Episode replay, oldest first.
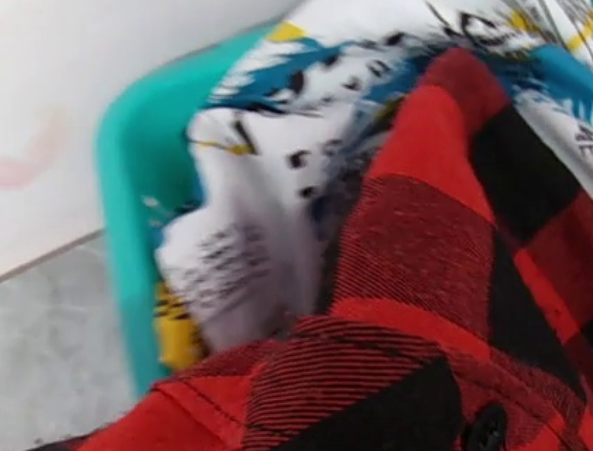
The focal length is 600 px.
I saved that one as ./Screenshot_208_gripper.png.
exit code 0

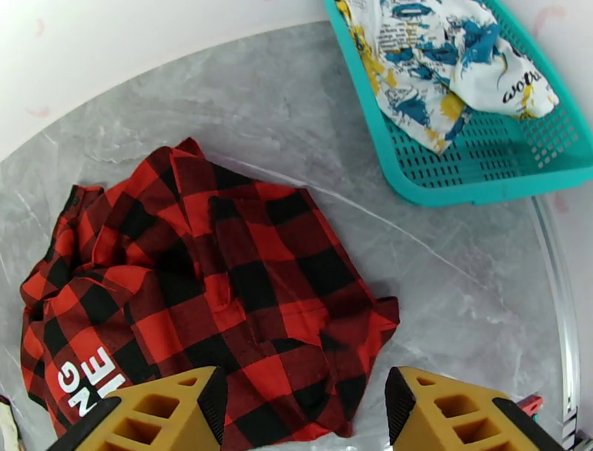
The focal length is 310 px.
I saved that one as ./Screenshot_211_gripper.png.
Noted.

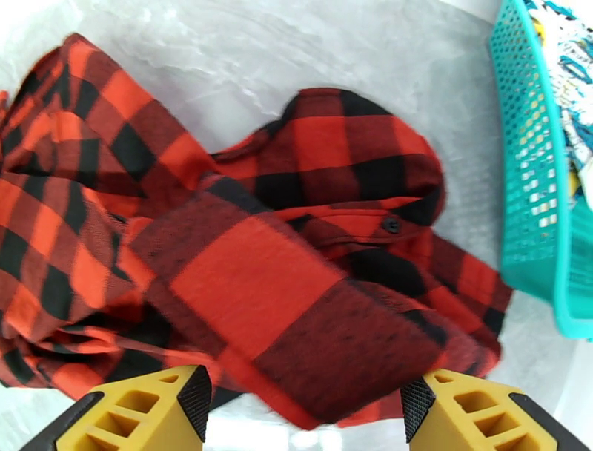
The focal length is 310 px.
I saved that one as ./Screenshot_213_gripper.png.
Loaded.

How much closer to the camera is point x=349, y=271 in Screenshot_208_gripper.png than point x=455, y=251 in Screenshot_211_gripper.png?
176 mm
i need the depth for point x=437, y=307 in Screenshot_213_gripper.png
approx. 196 mm
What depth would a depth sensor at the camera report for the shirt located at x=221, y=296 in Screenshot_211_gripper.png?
approx. 258 mm
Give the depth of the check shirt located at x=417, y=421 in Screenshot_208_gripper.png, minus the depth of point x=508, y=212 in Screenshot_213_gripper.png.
-135 mm
